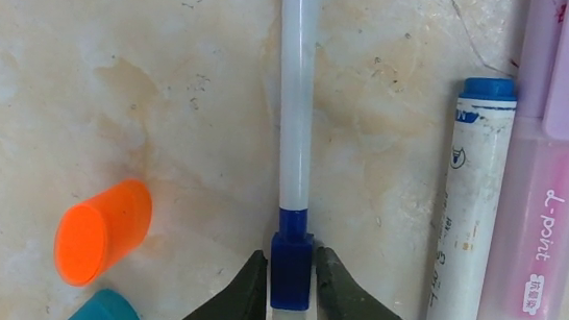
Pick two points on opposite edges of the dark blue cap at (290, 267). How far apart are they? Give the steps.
True size ≈ 3.2 cm
Endpoints: (288, 309), (294, 211)
Size in the image = √((294 - 288)² + (309 - 211)²) = 98 px
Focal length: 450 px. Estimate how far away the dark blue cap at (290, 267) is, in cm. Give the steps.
Distance from the camera = focal length × true size / size in the image = 450 × 3.2 / 98 = 14.7 cm
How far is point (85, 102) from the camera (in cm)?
14.7
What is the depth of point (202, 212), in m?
0.153
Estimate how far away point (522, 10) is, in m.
0.126
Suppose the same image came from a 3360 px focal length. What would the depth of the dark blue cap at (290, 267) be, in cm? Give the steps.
Distance from the camera = focal length × true size / size in the image = 3360 × 3.2 / 98 = 109.7 cm
